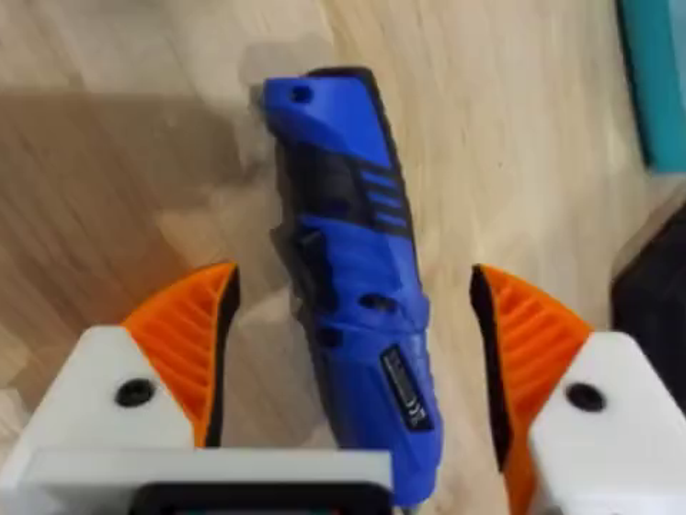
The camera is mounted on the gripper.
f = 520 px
Is it the blue screwdriver at (350, 245) or the spot at pixel (265, 358) that's farther from the camera?
the spot at pixel (265, 358)
Farther one, the spot at pixel (643, 298) or the spot at pixel (352, 190)?
the spot at pixel (643, 298)
Is the spot at pixel (609, 30) farther from the camera than the spot at pixel (300, 362)?
yes
